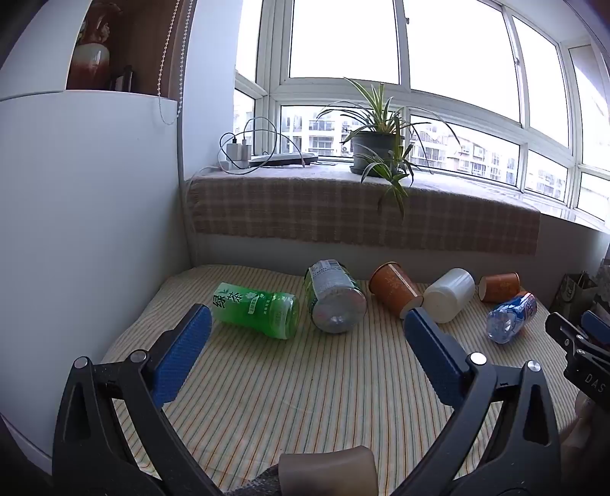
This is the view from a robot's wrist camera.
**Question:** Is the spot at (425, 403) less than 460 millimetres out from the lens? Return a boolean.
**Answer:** True

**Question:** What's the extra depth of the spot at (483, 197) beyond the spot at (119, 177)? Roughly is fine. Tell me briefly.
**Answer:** by 117 millimetres

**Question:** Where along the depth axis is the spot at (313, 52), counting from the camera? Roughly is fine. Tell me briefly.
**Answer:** Depth: 927 millimetres.

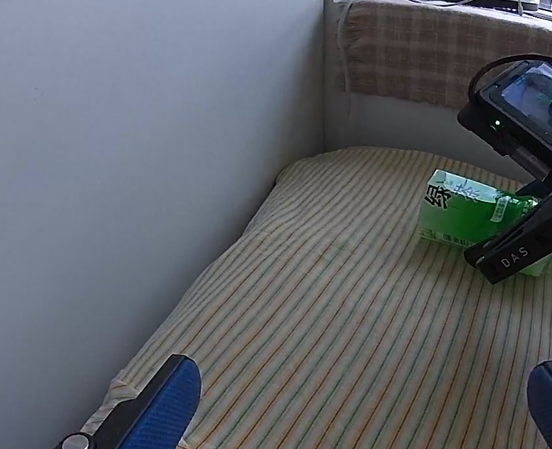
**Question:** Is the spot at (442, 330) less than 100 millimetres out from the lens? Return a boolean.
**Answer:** False

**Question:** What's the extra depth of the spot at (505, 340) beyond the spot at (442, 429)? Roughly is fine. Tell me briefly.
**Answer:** by 43 millimetres

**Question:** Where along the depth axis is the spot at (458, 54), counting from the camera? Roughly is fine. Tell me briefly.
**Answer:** Depth: 424 millimetres.

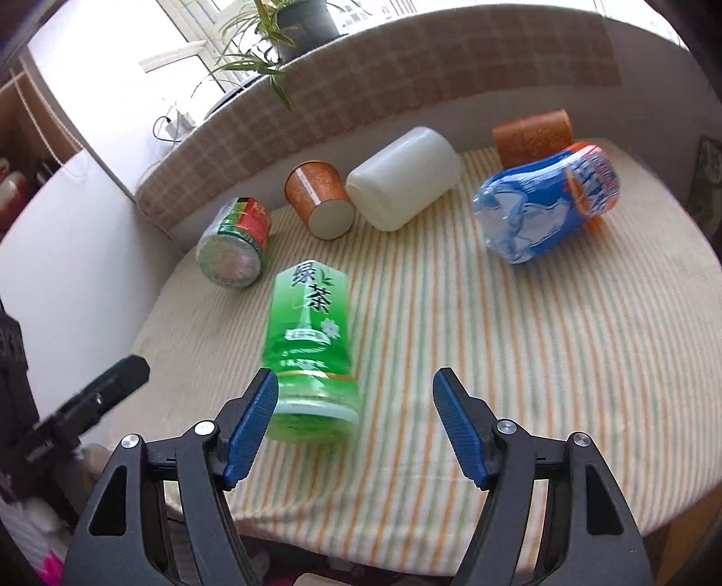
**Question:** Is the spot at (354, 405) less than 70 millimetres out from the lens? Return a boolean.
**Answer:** False

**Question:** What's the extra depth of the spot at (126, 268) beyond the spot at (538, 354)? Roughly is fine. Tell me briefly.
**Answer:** by 305 millimetres

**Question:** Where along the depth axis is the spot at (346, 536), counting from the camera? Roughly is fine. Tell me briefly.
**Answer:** Depth: 122 millimetres.

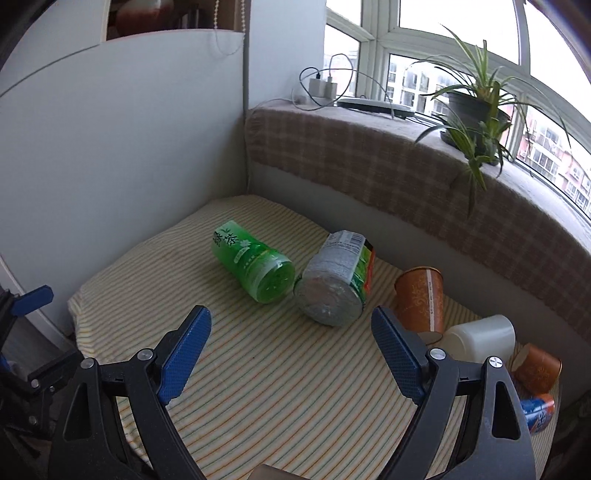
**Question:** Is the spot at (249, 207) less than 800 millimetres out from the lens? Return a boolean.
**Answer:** True

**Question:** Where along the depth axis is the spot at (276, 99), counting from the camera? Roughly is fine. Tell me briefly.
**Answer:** Depth: 468 millimetres.

